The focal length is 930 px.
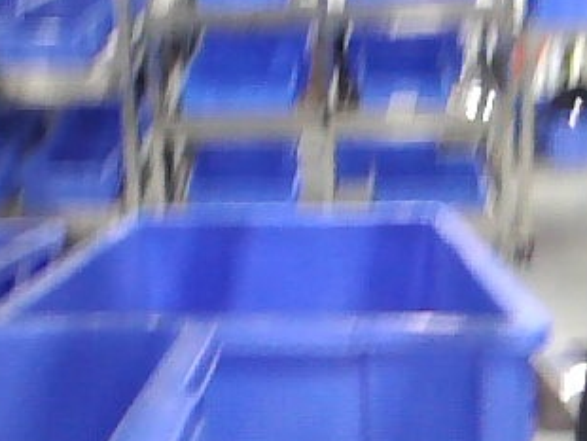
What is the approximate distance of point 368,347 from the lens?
542mm

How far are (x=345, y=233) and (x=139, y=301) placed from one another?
0.717ft

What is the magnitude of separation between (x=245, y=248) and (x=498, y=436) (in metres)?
0.45

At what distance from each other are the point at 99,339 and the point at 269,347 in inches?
4.50

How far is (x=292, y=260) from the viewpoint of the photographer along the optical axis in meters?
0.96

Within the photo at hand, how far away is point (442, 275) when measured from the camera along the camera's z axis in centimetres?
84.5

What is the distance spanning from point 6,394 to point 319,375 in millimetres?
178

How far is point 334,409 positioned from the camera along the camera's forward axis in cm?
55.5

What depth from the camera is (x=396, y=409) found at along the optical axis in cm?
55.3

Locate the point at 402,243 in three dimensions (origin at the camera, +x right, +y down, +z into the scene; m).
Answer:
(0.107, 0.022, 0.930)

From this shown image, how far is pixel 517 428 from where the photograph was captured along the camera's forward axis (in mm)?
560

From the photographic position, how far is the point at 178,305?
37.30 inches

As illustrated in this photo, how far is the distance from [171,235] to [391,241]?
223 mm

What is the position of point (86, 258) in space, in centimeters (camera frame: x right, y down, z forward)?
(-18.0, 3.3, 80.0)

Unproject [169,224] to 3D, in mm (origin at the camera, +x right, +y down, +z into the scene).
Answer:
(-128, 4, 943)

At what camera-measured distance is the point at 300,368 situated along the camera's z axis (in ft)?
1.80

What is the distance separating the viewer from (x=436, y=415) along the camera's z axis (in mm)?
554
